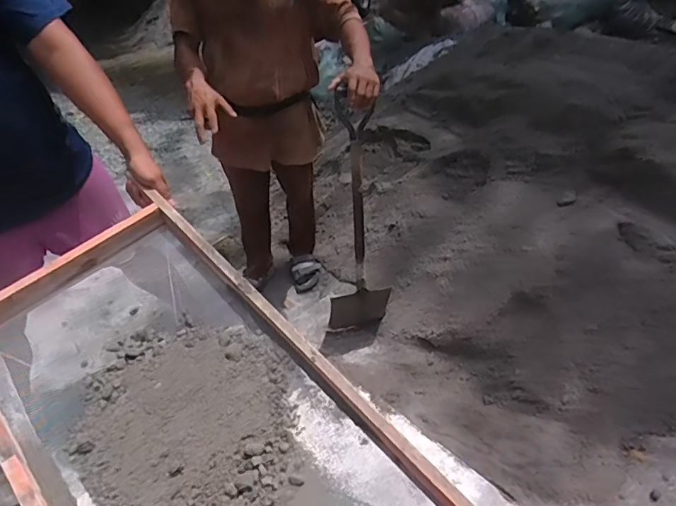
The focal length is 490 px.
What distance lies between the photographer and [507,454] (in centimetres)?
159.1

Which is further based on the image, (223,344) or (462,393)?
(462,393)

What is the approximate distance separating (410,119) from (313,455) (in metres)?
1.613

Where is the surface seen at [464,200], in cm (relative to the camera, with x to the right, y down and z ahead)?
(52.8, -21.9, 205.1)

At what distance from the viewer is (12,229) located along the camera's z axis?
1239 mm

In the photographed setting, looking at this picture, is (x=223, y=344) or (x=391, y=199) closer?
(x=223, y=344)

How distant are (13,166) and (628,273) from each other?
6.103ft

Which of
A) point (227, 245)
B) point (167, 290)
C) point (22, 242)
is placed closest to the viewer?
point (22, 242)

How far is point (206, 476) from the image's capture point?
750 mm

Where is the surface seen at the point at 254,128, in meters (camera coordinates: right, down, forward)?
(-0.268, -0.399, 1.575)

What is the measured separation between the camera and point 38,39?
1.053m

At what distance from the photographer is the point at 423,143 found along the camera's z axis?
7.321 ft

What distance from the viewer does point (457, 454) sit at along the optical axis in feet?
5.116

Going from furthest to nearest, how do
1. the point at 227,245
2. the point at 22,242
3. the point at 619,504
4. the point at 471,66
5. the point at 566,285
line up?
the point at 227,245 → the point at 471,66 → the point at 566,285 → the point at 619,504 → the point at 22,242

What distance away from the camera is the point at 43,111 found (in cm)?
117.5

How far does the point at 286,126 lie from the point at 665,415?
1.562 meters

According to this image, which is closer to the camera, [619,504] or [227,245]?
[619,504]

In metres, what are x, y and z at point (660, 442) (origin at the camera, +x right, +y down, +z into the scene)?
(1.031, 0.608, 1.578)

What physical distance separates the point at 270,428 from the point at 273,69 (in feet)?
3.532

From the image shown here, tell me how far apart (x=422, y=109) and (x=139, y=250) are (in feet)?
4.688

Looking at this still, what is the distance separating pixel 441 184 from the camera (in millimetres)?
2074

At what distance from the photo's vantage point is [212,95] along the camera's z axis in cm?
128.2

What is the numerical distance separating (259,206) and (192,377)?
1.128 m
